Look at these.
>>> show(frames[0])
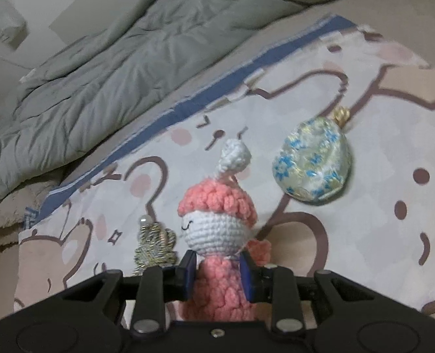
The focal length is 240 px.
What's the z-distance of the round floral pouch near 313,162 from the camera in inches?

around 9.0 in

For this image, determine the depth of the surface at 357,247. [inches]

around 7.3 in

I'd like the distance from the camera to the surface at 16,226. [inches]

around 22.4 in

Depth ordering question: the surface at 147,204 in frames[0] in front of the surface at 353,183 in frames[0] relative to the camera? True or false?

false

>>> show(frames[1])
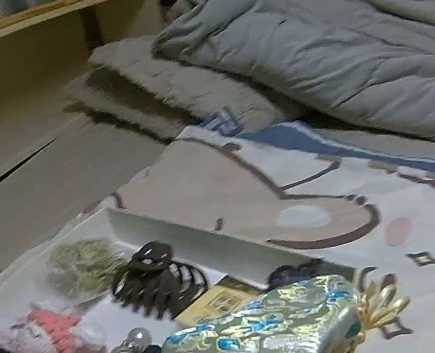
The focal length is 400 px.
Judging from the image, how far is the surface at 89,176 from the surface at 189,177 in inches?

around 8.6 in

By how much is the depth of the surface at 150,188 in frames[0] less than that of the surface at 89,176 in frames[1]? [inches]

12.9 in

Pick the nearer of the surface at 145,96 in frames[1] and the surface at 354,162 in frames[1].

the surface at 354,162 in frames[1]

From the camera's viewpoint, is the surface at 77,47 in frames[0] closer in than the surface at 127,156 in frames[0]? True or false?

false

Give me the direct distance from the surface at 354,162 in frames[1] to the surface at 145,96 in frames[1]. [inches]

around 18.2 in

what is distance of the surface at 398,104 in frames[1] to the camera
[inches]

around 25.3 in

